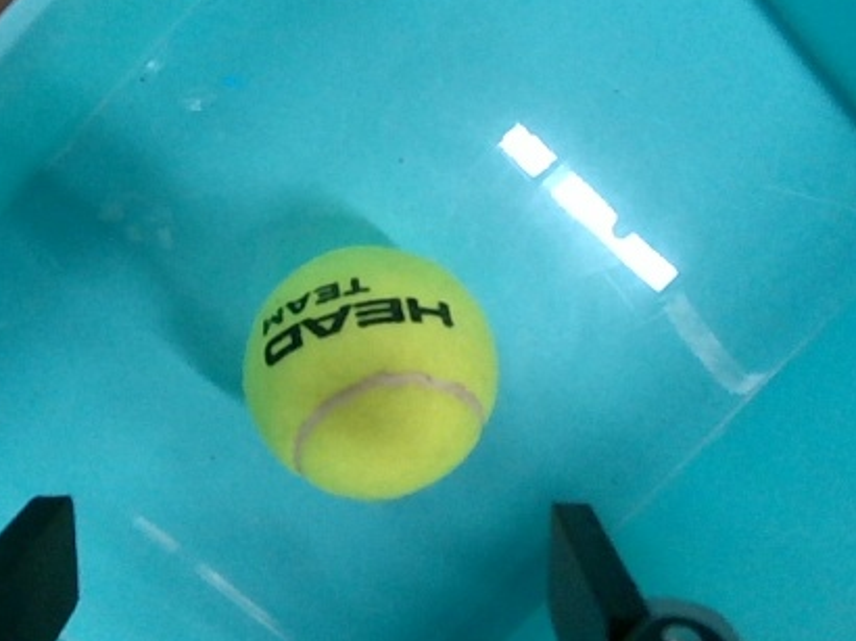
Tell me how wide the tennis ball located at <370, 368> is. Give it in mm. 61mm.
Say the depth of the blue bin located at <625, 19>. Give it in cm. 24.3cm.
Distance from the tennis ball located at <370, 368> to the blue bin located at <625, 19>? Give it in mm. 136mm.
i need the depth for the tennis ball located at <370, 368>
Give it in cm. 18.0cm.
